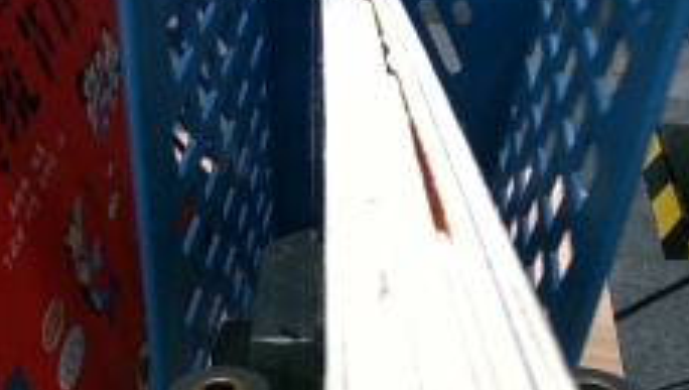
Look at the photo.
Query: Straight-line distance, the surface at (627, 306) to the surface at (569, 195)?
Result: 100 cm
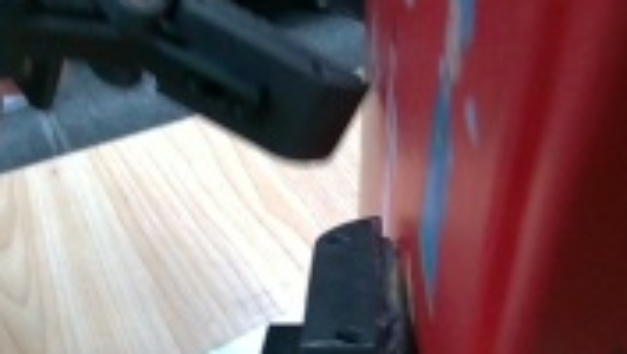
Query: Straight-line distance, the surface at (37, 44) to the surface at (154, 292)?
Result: 22 cm
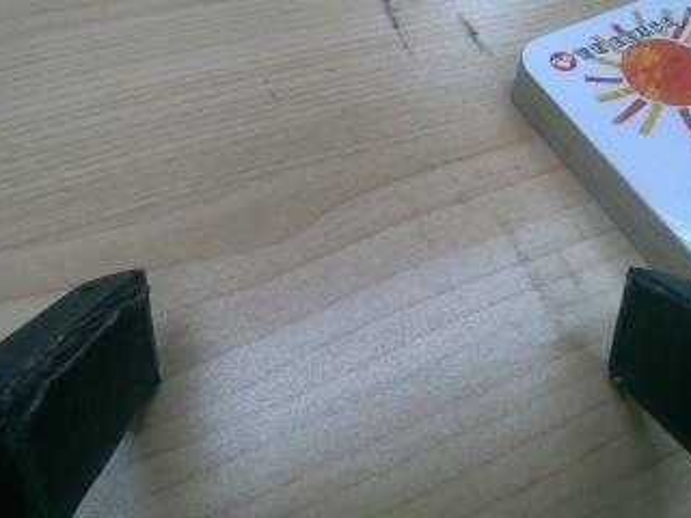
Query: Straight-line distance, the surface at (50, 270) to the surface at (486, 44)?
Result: 13 cm
